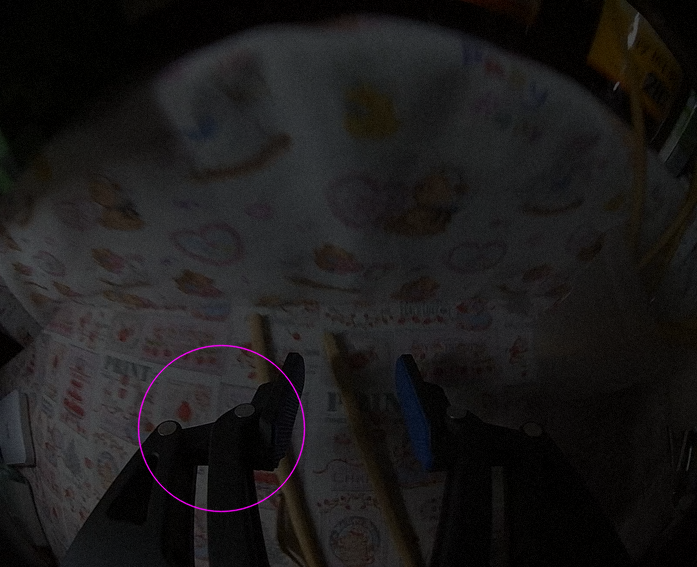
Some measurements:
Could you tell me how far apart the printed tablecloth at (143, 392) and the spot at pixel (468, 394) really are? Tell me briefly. Roughly 0.209 meters in a straight line.
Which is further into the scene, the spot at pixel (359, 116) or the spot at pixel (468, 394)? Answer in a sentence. That's the spot at pixel (468, 394).
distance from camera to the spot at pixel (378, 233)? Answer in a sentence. Its depth is about 0.107 meters.
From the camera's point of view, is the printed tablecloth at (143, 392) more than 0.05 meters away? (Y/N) Y
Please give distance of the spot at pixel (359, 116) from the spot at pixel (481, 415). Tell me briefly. About 0.162 meters, straight-line.
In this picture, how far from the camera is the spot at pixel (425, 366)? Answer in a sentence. That's 0.150 meters.
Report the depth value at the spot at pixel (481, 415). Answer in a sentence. It's about 0.134 meters away.
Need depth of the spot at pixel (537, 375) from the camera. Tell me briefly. Close to 0.145 meters.
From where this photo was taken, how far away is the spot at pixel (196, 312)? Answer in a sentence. The spot at pixel (196, 312) sits about 0.160 meters away.
